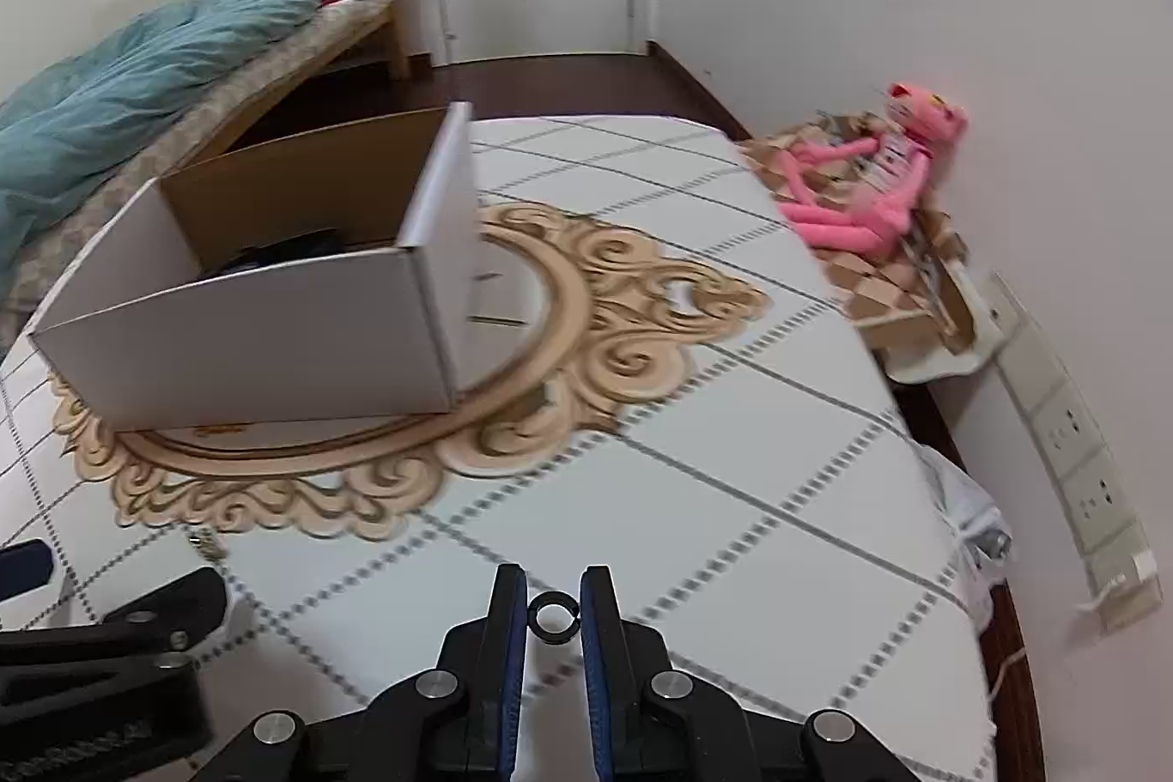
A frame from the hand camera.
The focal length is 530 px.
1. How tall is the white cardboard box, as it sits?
approx. 7.2 cm
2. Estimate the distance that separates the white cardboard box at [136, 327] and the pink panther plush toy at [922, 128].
approx. 79.6 cm
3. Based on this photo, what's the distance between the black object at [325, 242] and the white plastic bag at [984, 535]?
approx. 62.6 cm
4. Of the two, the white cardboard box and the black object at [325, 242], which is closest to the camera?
the white cardboard box
